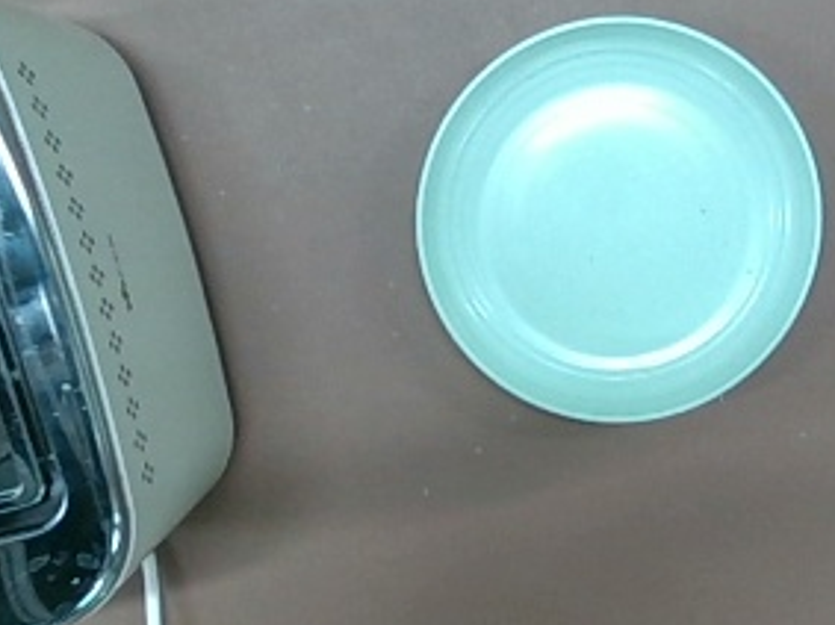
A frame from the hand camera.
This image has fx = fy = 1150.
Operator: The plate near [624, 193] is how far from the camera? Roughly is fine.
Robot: About 57 cm.
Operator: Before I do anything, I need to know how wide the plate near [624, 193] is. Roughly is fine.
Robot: Just about 20 cm.
